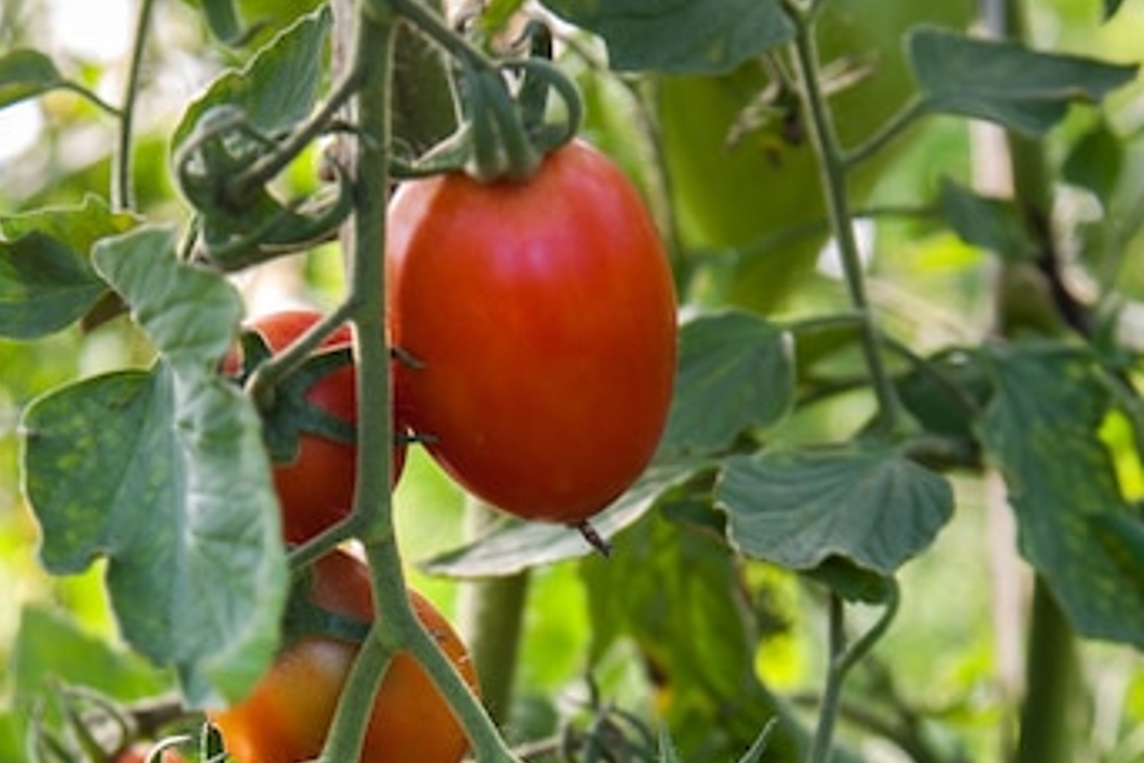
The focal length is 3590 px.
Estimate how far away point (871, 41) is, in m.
0.844
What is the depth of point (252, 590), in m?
0.481
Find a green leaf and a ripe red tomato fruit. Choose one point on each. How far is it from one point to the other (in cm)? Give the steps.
Green leaf: at (165, 483), depth ≈ 51.0 cm
Ripe red tomato fruit: at (533, 332), depth ≈ 53.5 cm
Gap in the image plane ≈ 5.8 cm
Depth gap = 53.5 - 51.0 = 2.5 cm
Distance = √(gap in the image plane² + depth gap²) = √(5.8² + 2.5²) = 6.3 cm
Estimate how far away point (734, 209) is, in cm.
84.2
